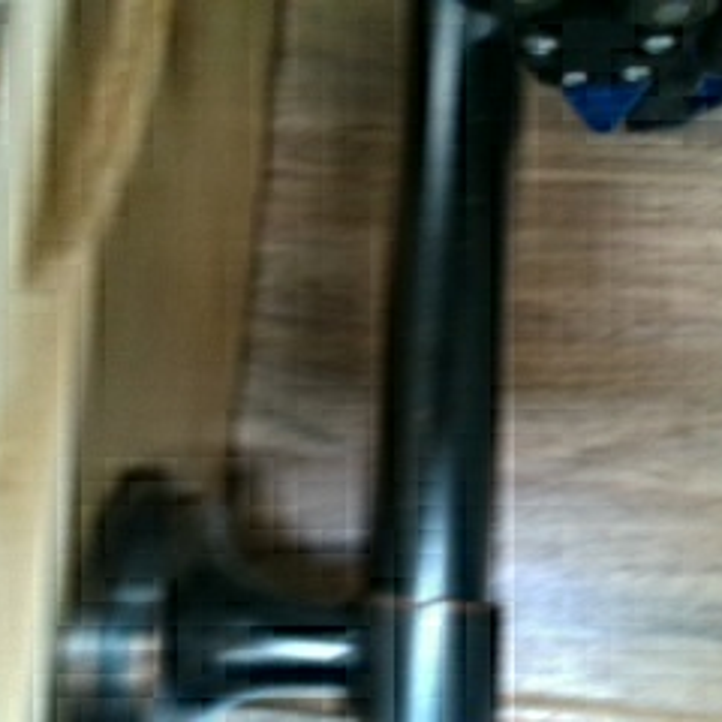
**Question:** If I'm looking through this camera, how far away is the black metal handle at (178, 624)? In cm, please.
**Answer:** 13

